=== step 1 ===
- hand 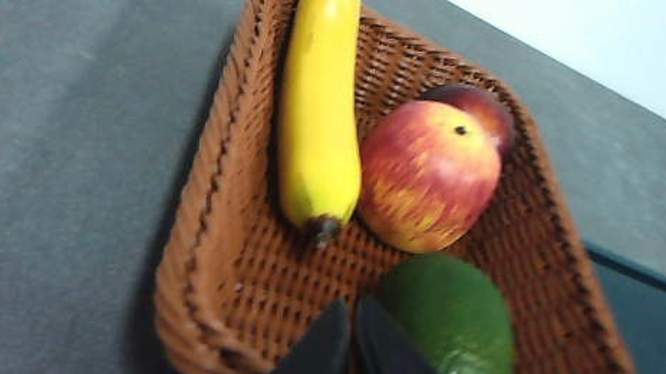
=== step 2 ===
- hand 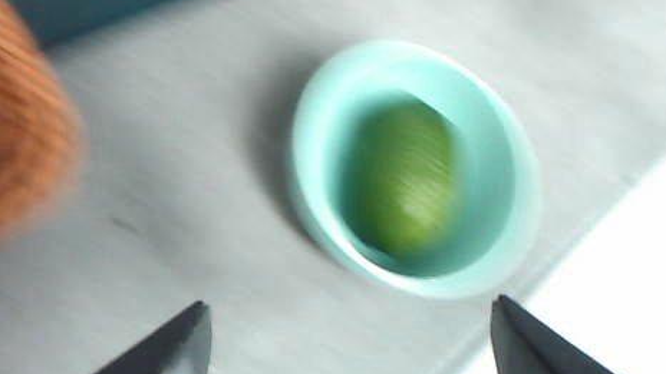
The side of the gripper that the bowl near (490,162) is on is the right.
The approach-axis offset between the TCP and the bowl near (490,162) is 21.1cm.
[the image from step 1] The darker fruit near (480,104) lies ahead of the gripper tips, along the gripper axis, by 24.8cm.
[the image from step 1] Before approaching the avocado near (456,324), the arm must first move 3.6cm to the right and 6.6cm down.
